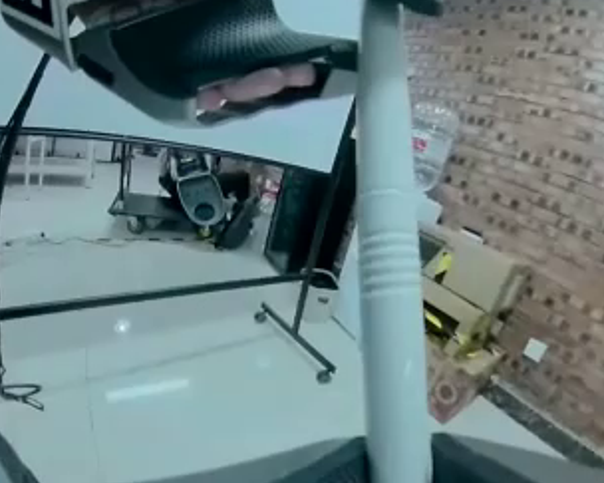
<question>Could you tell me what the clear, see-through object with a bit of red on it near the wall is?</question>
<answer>A large plastic bottle</answer>
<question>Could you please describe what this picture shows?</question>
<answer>A wide-angle view of an indoor room with a pale pole in the foreground, a dark wheeled frame, a hand partly visible in a grey device at the top, and cardboard boxes beside a wall on the right.</answer>
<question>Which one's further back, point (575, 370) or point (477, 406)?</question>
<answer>Point (477, 406).</answer>
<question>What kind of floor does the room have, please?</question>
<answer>A shiny, pale floor</answer>
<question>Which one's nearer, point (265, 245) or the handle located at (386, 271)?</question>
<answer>The handle located at (386, 271).</answer>
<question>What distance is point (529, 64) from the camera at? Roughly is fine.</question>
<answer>Around 114 cm.</answer>
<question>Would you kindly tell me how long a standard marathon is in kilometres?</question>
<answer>About 42.2 kilometres</answer>
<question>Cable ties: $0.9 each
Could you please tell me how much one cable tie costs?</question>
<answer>$0.9</answer>
